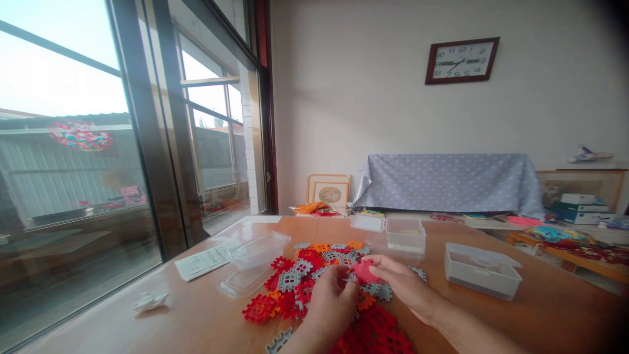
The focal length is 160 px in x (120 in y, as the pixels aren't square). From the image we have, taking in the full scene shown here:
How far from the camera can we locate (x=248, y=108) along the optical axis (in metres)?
1.479

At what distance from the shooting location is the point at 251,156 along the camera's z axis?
164.8 cm

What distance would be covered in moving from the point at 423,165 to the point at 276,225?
1443 millimetres

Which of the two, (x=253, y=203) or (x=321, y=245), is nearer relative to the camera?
(x=321, y=245)

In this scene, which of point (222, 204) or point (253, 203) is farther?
point (222, 204)

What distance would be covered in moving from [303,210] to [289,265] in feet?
3.838

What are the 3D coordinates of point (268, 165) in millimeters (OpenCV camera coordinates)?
(-477, -210, 1577)

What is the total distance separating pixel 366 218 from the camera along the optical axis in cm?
57.9

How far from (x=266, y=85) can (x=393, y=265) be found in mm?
1793

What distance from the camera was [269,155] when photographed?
1.558m

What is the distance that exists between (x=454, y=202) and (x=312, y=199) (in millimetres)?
1406

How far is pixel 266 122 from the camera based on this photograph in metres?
1.489

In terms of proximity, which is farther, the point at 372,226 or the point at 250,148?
the point at 250,148

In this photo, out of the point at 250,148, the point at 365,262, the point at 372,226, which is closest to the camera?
the point at 365,262

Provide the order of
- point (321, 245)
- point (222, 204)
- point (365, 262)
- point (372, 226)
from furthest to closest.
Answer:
point (222, 204)
point (321, 245)
point (372, 226)
point (365, 262)

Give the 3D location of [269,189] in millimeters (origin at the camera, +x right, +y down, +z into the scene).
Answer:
(-483, 115, 1636)

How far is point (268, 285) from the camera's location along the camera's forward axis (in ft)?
1.315

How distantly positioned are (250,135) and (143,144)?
104.8 centimetres

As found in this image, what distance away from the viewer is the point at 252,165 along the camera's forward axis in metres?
1.692

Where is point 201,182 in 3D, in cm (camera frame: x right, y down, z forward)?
(-196.4, 2.1, 269.6)

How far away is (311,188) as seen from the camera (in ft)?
6.068

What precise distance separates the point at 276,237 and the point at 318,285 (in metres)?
0.290

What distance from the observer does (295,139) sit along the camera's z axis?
5.390 feet
